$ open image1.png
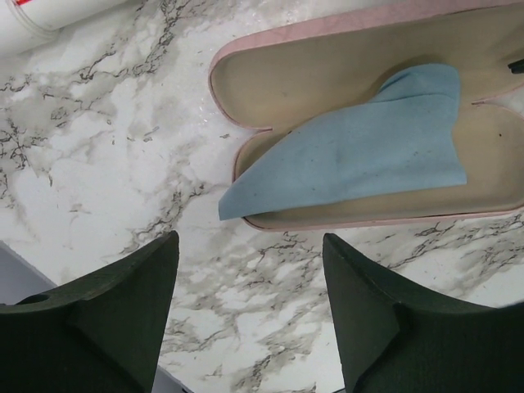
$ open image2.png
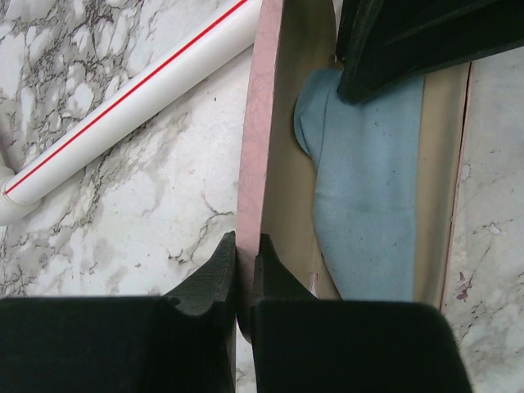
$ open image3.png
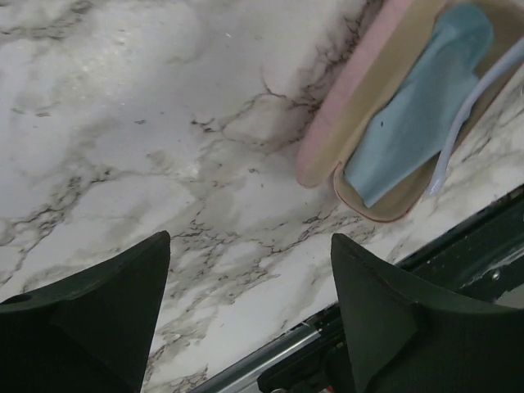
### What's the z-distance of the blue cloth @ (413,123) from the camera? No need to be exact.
219 millimeters

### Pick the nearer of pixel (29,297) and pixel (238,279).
pixel (29,297)

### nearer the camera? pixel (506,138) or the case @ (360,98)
the case @ (360,98)

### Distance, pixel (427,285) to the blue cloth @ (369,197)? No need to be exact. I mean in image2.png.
54 millimeters

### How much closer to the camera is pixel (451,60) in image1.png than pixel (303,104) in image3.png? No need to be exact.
57 millimeters

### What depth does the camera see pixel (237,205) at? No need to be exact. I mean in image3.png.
245 millimeters

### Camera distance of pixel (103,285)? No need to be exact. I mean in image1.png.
85 millimeters

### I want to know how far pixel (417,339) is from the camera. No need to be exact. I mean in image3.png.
66 millimeters

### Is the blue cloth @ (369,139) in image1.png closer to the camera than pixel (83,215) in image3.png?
yes

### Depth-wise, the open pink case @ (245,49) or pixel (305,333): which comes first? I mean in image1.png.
the open pink case @ (245,49)

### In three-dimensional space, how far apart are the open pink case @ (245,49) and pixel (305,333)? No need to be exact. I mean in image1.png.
226 millimeters

